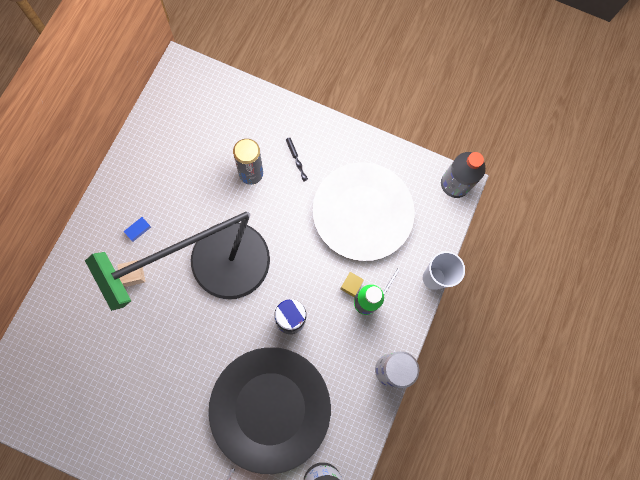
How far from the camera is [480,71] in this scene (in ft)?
6.954

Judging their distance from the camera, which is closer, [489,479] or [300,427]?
[300,427]

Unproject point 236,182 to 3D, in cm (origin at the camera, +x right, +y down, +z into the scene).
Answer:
(-18.1, -12.4, 124.8)

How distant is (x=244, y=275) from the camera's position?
1.184m

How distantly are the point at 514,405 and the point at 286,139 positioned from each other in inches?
46.44

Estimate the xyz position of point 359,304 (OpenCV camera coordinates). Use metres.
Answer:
(0.077, 0.126, 1.125)

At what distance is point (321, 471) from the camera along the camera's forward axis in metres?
1.020

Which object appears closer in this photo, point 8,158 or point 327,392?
point 8,158

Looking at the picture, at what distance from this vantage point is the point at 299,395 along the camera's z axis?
3.767ft

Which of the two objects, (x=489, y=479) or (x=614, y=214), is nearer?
(x=489, y=479)

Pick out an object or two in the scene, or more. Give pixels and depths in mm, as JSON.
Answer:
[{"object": "cube", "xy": [132, 277], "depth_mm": 1151}, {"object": "jar", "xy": [290, 316], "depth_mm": 1083}]

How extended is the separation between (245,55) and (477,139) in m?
0.888

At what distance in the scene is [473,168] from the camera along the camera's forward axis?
1137 mm

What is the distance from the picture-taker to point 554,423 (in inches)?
72.51

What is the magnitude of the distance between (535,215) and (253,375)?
1.274m

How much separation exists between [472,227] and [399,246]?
854 millimetres

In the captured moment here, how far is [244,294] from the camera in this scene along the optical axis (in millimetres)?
1178

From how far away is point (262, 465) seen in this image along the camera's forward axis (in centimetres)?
110.4
